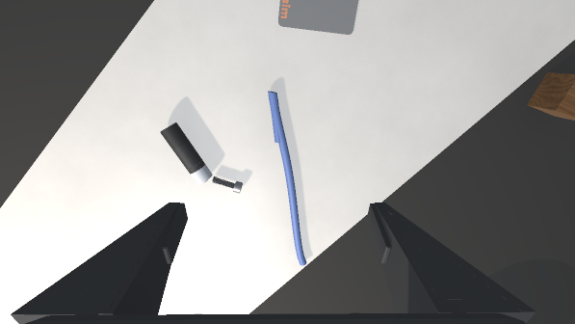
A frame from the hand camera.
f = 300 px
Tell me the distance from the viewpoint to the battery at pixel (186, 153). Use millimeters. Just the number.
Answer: 225
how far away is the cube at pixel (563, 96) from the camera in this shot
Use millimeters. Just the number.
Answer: 211
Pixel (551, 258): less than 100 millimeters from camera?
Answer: No.
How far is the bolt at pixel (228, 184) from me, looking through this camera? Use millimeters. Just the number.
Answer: 242
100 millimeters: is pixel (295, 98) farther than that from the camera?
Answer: Yes.
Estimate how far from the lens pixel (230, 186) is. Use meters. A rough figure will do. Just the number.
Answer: 0.24
